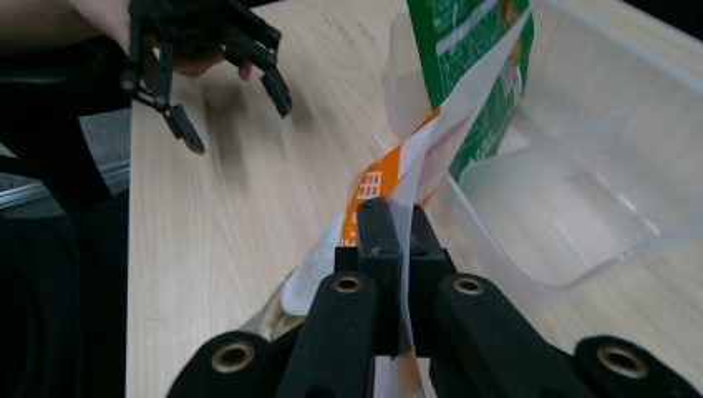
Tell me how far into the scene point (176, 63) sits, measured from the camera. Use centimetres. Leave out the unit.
31.1

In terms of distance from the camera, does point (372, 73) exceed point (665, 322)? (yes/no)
Yes.

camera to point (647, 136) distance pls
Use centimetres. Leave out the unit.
24.4

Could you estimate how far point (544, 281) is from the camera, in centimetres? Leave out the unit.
24.1

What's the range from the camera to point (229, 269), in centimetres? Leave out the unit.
26.7

